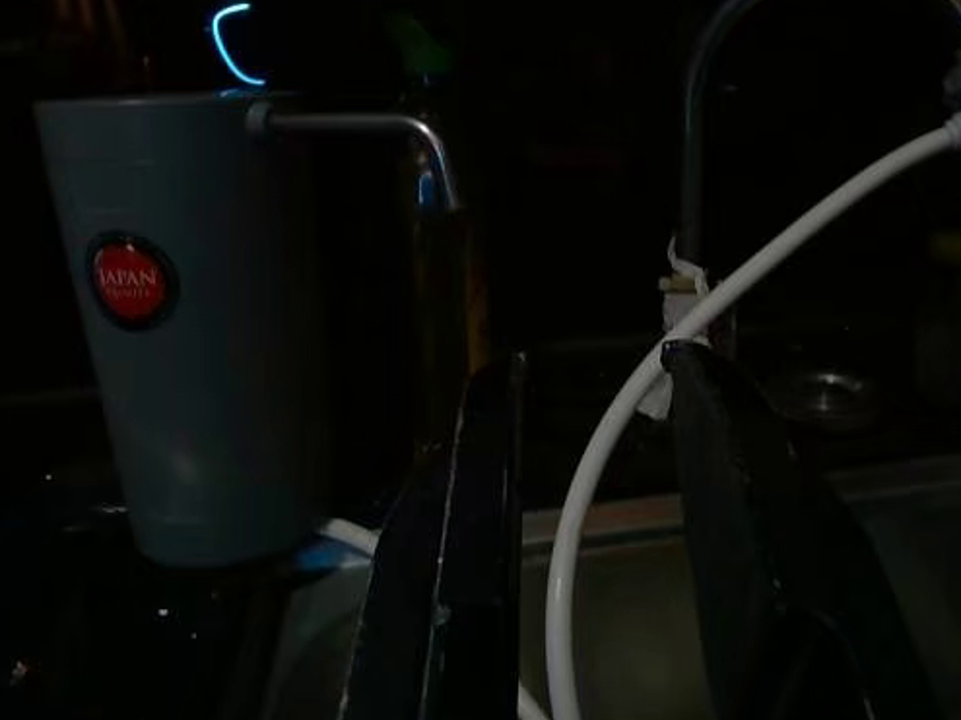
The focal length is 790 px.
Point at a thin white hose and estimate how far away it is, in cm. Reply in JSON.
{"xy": [562, 674], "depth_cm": 31.0}
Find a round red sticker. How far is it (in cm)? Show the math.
Location: (131, 272)
Opposite edges: (127, 238), (138, 327)
Span in pixels = sqrt((138 - 127)**2 + (327 - 238)**2) = 90 px
Real span ~ 4.2 cm
Depth = focal length * real span / span in pixels = 790 * 4.2 / 90 = 36.9 cm
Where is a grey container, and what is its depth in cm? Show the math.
Location: (181, 210)
Opposite edges: (88, 343), (314, 294)
Span in pixels = sqrt((314 - 88)**2 + (343 - 294)**2) = 231 px
Real span ~ 10.9 cm
Depth = focal length * real span / span in pixels = 790 * 10.9 / 231 = 37.3 cm
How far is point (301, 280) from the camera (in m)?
0.405
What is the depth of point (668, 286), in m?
0.501
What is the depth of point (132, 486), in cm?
40.6
